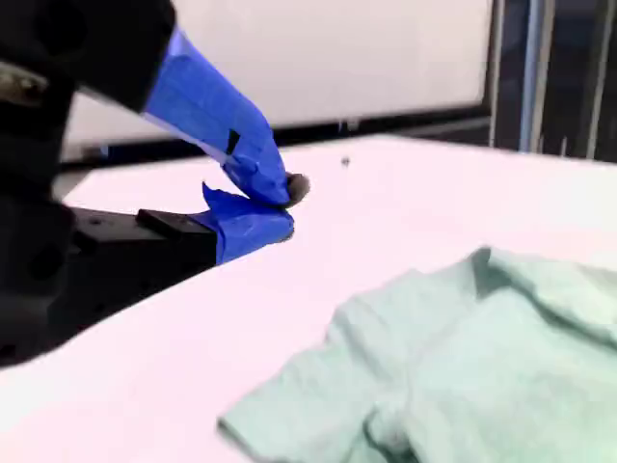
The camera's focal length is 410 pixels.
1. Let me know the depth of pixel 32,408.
Approx. 16.3 centimetres.
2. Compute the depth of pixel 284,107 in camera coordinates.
Approx. 84.9 centimetres.
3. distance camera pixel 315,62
Approx. 84.3 centimetres.
